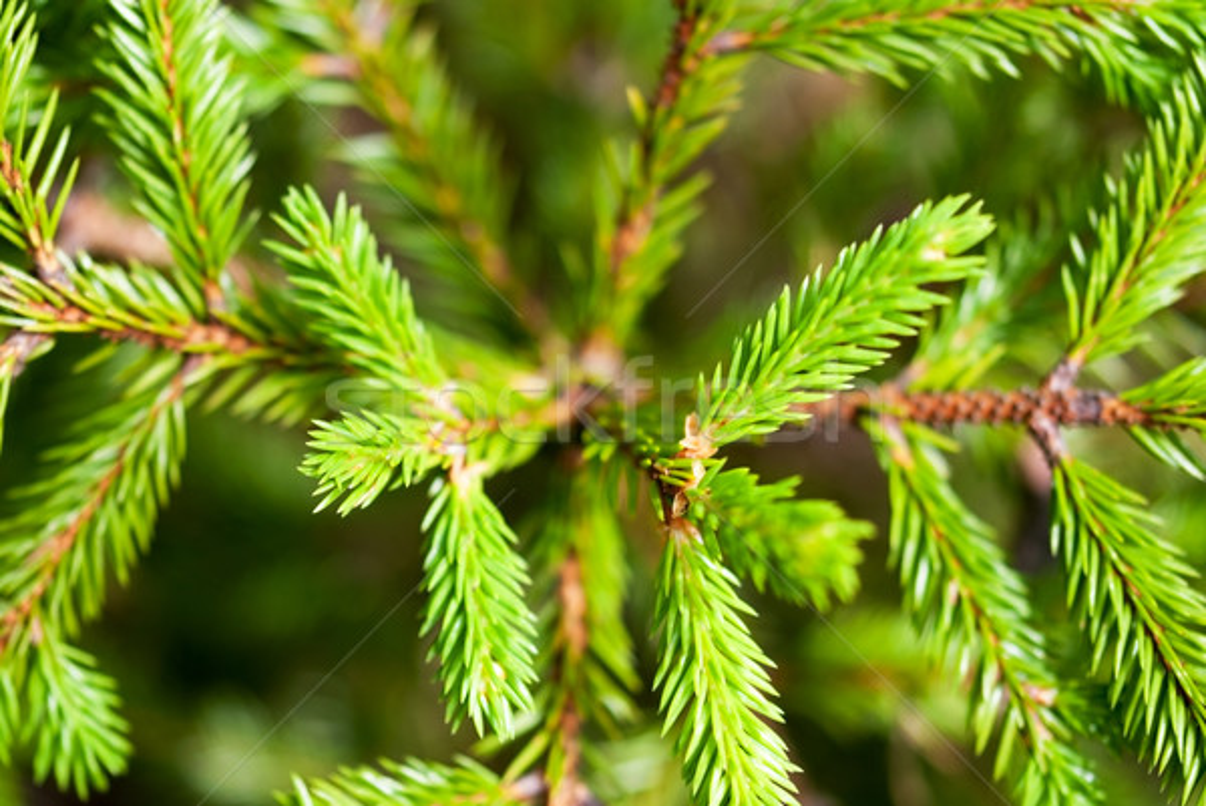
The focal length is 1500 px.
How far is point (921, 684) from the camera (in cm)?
28.8
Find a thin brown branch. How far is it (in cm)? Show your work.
Location: (987, 409)
Edges: (798, 409), (1148, 413)
Apparent span = sqrt((1148 - 798)^2 + (413 - 409)^2) = 350 px
Actual span ≈ 5.5 cm
Depth = focal length * actual span / apparent span = 1500 * 5.5 / 350 = 23.6 cm
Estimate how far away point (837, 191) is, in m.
0.310
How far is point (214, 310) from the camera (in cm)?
23.8
